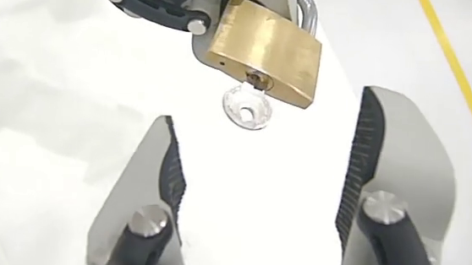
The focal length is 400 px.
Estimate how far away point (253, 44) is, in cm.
15.6
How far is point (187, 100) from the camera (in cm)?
37.3
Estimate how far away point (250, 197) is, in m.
0.381
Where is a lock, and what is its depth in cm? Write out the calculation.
Position in the image: (266, 52)
Opposite edges: (217, 26), (317, 76)
Span in the image = √((317 - 217)² + (76 - 26)²) = 112 px
True span ≈ 4.5 cm
Depth = focal length × true span / span in the image = 400 × 4.5 / 112 = 16.1 cm
